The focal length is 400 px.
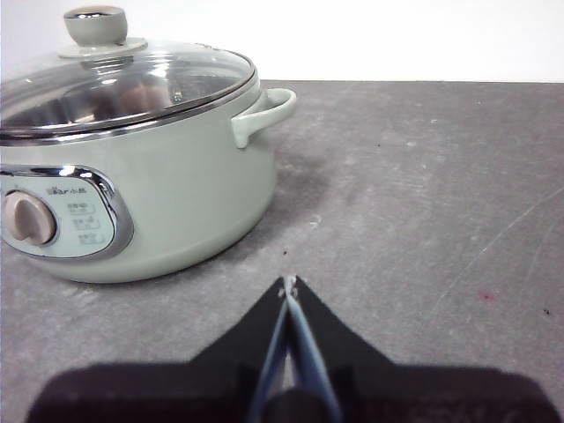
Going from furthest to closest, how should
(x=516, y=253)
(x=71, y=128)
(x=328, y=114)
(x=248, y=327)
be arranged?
(x=328, y=114) > (x=516, y=253) > (x=71, y=128) > (x=248, y=327)

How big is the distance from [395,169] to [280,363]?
0.382 metres

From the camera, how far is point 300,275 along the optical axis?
1.059ft

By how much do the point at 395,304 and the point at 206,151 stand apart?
6.89 inches

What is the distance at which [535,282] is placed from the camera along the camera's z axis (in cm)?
29.2

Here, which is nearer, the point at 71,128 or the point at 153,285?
the point at 71,128

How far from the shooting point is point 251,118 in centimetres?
29.3

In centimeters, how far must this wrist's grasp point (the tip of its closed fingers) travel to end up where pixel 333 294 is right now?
17.5

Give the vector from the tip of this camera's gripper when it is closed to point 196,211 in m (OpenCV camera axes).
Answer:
(-0.069, -0.025, 0.161)

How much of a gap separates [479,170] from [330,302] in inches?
9.96

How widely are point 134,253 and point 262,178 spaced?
0.393 ft

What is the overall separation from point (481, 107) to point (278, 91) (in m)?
0.391

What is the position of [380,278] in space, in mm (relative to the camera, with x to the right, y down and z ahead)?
(71, 53, 311)

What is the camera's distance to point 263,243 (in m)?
0.363

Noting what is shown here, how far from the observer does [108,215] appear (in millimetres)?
264

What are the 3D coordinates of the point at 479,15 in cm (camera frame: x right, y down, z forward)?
(31.0, -31.7, 64.9)

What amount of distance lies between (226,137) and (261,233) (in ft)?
0.371

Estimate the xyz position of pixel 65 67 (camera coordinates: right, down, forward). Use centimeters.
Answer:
(-17.7, -11.3, 31.6)

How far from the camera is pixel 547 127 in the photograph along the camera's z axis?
0.512 meters

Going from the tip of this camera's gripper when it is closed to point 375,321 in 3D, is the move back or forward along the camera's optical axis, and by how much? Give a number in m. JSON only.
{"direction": "forward", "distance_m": 0.143}

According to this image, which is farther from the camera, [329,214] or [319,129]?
[319,129]

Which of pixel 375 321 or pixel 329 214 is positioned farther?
pixel 329 214

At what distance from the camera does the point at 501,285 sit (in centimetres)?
29.3

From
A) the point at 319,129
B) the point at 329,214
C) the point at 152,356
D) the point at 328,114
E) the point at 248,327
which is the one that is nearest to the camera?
the point at 248,327

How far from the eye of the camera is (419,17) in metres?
0.683

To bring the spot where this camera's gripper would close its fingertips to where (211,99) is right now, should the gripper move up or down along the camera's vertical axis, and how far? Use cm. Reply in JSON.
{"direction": "up", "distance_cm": 10.5}

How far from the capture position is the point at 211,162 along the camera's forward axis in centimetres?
29.0
